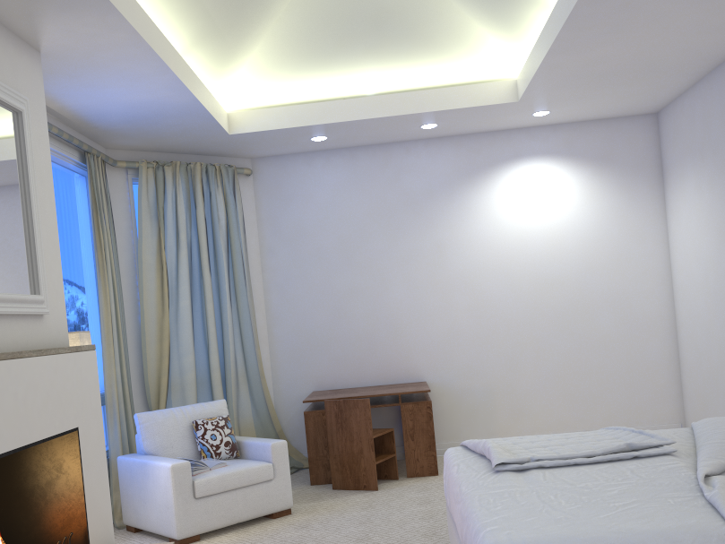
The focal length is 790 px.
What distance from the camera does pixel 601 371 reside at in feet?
20.4

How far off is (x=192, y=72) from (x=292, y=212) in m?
1.93

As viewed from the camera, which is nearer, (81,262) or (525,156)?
(81,262)

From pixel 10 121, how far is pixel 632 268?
465 centimetres

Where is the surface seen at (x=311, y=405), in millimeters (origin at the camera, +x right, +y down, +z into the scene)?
(-384, 1004, 5907)

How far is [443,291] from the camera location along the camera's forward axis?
629 centimetres

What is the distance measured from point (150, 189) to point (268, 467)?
2293 mm

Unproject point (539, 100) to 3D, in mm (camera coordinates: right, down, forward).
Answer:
(1204, -1158, 5555)

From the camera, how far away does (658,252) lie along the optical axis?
6.25m

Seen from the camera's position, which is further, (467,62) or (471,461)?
(467,62)

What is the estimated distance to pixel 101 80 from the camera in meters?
4.17

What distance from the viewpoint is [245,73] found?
17.9 ft

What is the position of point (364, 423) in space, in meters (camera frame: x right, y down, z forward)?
(0.01, 1.00, 5.18)

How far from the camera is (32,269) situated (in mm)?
3323

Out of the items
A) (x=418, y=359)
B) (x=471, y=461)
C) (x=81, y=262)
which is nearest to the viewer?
(x=471, y=461)

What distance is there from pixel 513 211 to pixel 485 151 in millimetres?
518

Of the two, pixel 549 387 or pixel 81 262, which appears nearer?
pixel 81 262

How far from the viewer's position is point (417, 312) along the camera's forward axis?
6289 mm

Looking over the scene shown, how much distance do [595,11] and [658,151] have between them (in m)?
2.62

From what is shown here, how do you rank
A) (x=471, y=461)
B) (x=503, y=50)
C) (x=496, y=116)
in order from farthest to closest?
1. (x=496, y=116)
2. (x=503, y=50)
3. (x=471, y=461)

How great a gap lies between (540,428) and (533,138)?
7.44 feet

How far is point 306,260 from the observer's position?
20.8ft

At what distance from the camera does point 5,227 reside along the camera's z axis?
123 inches
